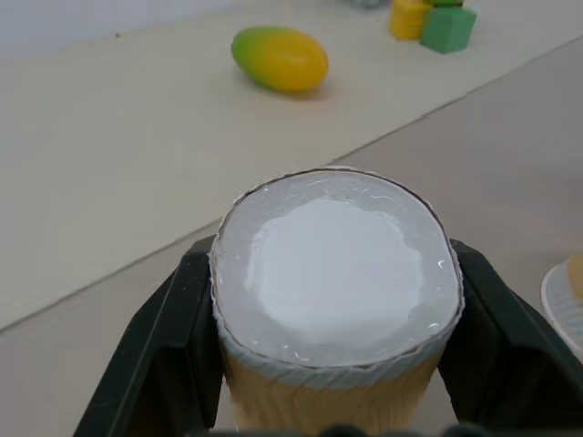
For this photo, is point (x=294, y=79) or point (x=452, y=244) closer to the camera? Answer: point (x=452, y=244)
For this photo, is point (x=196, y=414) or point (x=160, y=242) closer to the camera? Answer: point (x=196, y=414)
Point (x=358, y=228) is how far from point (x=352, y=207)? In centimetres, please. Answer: 0.6 centimetres
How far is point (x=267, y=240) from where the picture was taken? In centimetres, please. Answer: 7.3 centimetres
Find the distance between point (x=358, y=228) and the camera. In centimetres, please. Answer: 7.6 centimetres
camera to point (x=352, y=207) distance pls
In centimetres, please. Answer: 7.9 centimetres
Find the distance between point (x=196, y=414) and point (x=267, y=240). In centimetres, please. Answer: 3.5 centimetres
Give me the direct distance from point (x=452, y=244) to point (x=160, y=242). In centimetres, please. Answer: 18.1 centimetres
